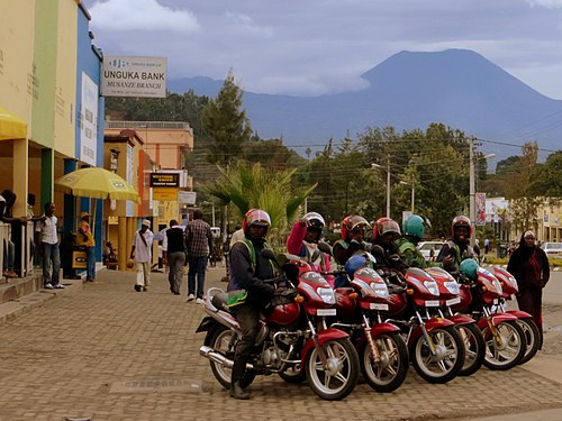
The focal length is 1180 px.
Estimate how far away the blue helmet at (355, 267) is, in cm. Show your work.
Edge pixels: (345, 273), (366, 256)
Actual span ≈ 28.2 cm
Span in pixels = √((366 − 345)² + (273 − 256)²) = 27 px
Distance = focal length × actual span ÷ span in pixels = 1180 × 28.2 ÷ 27 = 1232.4 cm
